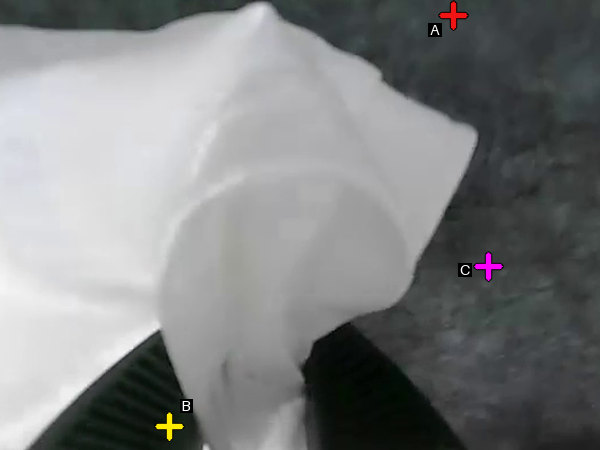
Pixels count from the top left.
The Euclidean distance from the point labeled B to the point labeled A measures 3.4 inches.
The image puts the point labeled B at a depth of 3.4 inches.
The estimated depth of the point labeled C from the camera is 4.7 inches.
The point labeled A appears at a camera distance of 3.7 inches.
